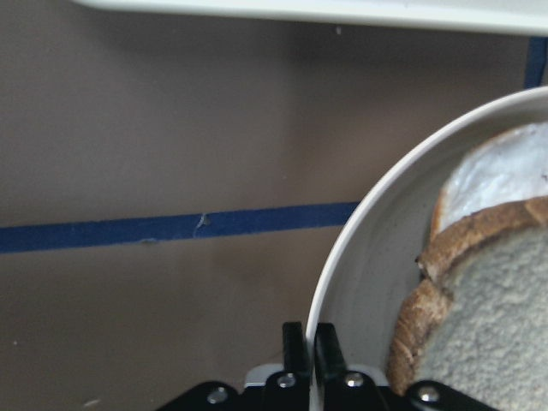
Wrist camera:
**Question:** Tell which is farther away: point (210, 32) or point (315, 243).
1: point (210, 32) 2: point (315, 243)
**Answer:** 2

**Question:** what is distance of the bread near (487, 325) to the camera
1: 29.5 centimetres 2: 14.2 centimetres
**Answer:** 2

**Question:** Depth to point (515, 383), please.
1: 14.9 centimetres 2: 32.6 centimetres
**Answer:** 1

**Question:** How far does the camera sit from point (35, 30)?
1: 67.5 centimetres 2: 22.5 centimetres 3: 39.0 centimetres 4: 13.0 centimetres
**Answer:** 4

**Question:** Estimate how far the bread near (487, 325) lies from point (315, 243) in the physical scene.
1: 1.9 centimetres 2: 3.6 centimetres 3: 13.4 centimetres 4: 7.0 centimetres
**Answer:** 4

**Question:** Find the distance between point (515, 383) and point (219, 104).
1: 15.2 centimetres 2: 7.2 centimetres
**Answer:** 1

**Question:** If I'm looking through this camera, how far away is point (475, 396)?
1: 14.8 centimetres 2: 24.6 centimetres
**Answer:** 1

